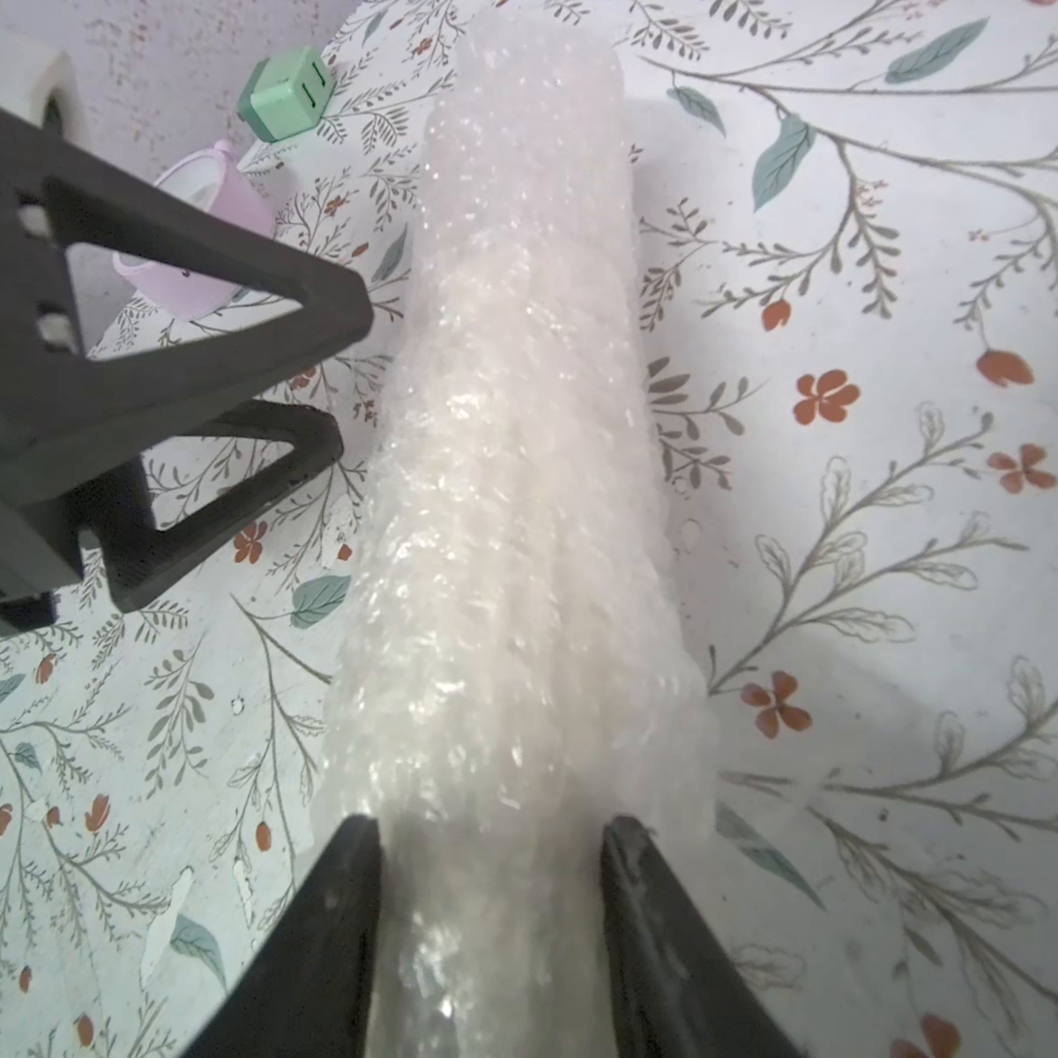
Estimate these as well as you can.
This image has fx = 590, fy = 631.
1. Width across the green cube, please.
0.061 m
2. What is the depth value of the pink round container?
0.308 m
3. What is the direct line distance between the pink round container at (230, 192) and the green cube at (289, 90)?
0.087 m
